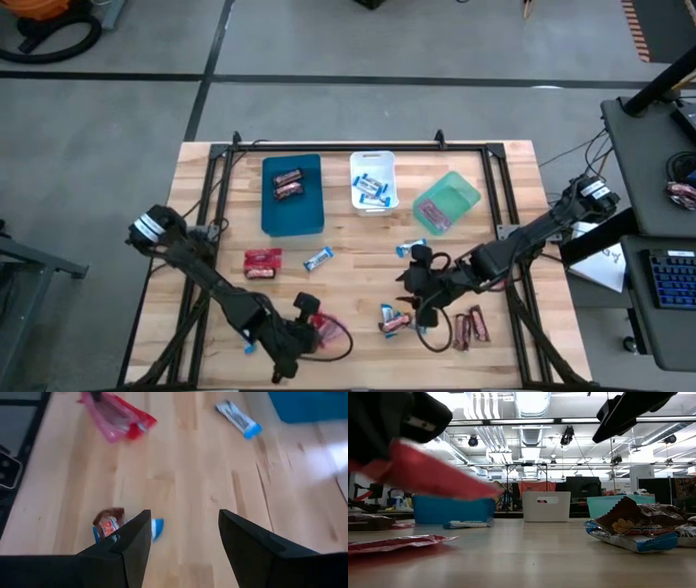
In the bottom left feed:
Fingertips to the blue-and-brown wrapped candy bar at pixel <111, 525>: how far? approximately 5.1 in
